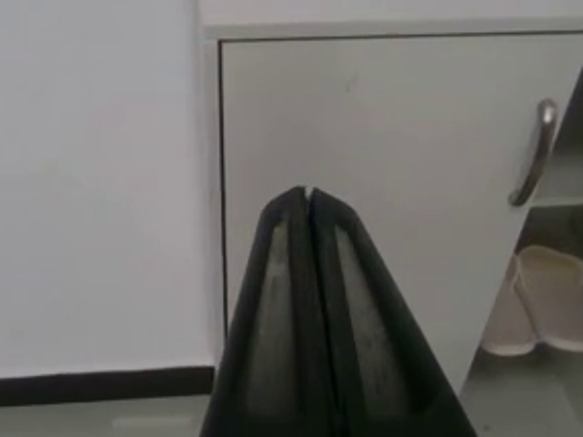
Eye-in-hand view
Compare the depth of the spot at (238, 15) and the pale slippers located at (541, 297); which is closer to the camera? spot at (238, 15)
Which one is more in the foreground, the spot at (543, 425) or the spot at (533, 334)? spot at (533, 334)
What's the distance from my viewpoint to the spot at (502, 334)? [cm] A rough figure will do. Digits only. 75
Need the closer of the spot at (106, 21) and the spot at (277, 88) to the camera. spot at (277, 88)
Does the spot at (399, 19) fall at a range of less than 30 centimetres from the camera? no
